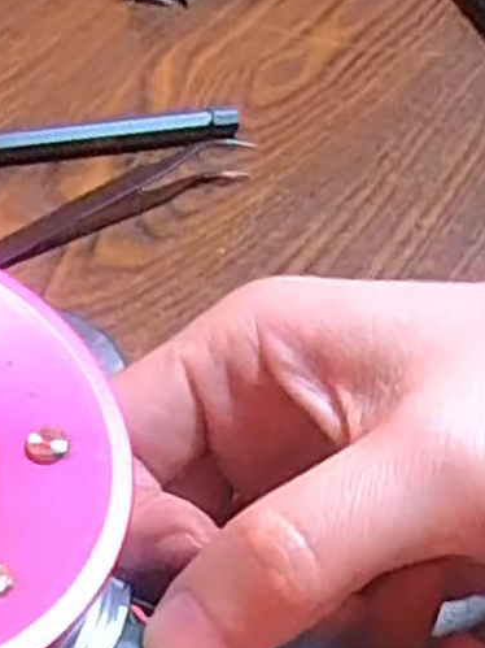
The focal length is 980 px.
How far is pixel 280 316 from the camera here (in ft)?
0.542

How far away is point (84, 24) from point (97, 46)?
0.058ft

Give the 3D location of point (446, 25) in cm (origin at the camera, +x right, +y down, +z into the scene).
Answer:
(8.7, -12.8, 44.6)

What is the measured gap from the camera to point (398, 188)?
1.162ft

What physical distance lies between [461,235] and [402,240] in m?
0.020

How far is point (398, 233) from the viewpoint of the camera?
33.7 centimetres

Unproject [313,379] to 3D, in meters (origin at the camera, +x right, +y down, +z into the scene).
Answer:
(0.011, 0.009, 0.161)

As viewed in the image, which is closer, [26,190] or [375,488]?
[375,488]

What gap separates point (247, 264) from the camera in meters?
0.315

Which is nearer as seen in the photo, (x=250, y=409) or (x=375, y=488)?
(x=375, y=488)

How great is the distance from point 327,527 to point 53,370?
0.148ft

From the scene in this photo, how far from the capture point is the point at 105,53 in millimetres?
401

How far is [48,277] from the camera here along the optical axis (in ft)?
0.980

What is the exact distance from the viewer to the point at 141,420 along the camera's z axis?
0.166 m

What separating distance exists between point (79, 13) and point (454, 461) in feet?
1.112

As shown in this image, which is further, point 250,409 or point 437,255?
point 437,255

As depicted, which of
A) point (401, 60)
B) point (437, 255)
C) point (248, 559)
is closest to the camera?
point (248, 559)

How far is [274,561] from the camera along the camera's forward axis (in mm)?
131

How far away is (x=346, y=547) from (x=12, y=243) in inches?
8.13

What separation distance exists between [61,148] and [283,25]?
0.450 ft

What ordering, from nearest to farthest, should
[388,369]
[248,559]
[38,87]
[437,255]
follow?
[248,559] → [388,369] → [437,255] → [38,87]

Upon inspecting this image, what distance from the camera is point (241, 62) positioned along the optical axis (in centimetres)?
40.9

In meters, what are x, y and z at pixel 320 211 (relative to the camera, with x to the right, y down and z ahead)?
(0.026, -0.038, 0.339)
